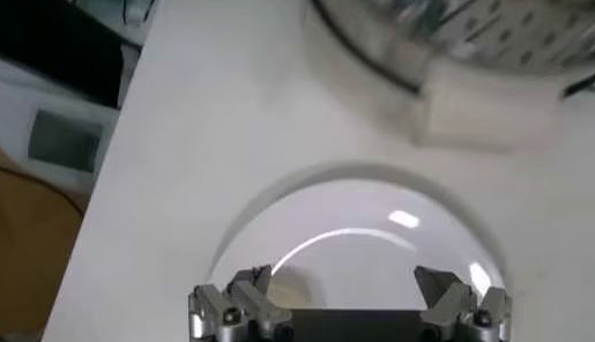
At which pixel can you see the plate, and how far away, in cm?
(370, 224), 39.2 cm

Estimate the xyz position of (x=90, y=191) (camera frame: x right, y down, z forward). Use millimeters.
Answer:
(-500, 50, 954)

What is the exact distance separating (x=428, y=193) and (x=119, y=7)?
1057 mm

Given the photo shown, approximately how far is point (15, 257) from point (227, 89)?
111.6cm

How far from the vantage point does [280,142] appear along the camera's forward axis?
42.3 cm

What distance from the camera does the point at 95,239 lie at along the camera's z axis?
1.341 ft

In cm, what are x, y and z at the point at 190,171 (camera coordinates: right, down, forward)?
(-11.5, 0.1, 42.0)

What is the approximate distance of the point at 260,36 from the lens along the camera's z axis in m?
0.447

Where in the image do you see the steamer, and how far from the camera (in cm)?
(473, 28), 27.9 cm

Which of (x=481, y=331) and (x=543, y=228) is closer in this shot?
(x=481, y=331)

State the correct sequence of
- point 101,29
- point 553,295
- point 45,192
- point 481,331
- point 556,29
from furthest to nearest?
1. point 45,192
2. point 101,29
3. point 553,295
4. point 556,29
5. point 481,331

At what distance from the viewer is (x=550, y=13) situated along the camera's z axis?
0.910ft

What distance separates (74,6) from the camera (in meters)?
0.846

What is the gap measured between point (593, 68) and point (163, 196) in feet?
1.266

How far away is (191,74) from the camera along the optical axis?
0.441 meters

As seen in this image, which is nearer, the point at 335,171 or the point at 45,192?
the point at 335,171

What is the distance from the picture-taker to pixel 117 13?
1102mm

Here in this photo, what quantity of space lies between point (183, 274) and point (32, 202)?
3.463 ft

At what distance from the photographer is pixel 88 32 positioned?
859 millimetres
